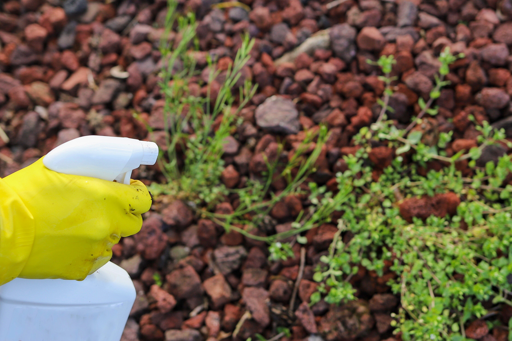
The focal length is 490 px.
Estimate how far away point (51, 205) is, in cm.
38.5
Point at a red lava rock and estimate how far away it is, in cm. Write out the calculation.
Pixel: (429, 206)
Endpoints: (400, 211), (459, 201)
Apparent size = √((459 − 400)² + (211 − 201)²) = 60 px
Actual size ≈ 7.7 cm
Depth = focal length × actual size / apparent size = 490 × 7.7 / 60 = 62.9 cm
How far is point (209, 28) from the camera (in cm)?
81.4
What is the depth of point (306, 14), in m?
0.808
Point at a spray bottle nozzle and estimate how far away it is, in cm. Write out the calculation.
Pixel: (102, 157)
Endpoints: (43, 159), (157, 155)
Apparent size = √((157 − 43)² + (159 − 155)²) = 114 px
Actual size ≈ 9.4 cm
Depth = focal length × actual size / apparent size = 490 × 9.4 / 114 = 40.4 cm
